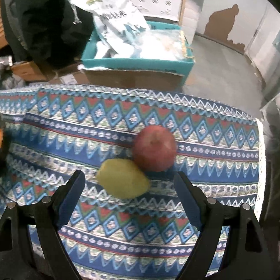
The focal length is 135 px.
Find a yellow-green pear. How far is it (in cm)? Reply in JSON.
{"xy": [123, 181], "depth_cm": 18.2}
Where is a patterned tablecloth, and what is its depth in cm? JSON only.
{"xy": [96, 138], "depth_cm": 25.5}
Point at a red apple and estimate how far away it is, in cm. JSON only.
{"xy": [156, 148], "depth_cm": 18.7}
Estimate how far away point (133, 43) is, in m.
0.36
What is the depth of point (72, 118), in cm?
26.5
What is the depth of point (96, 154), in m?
0.25
